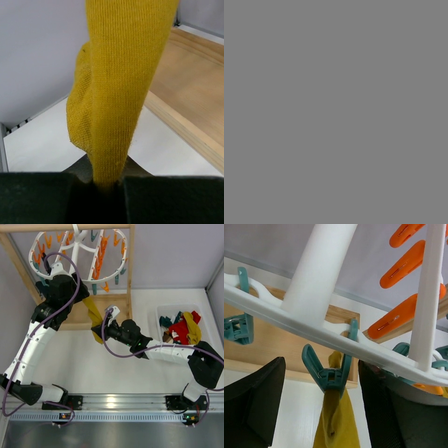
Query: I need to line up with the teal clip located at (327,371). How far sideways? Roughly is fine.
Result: right by 5 mm
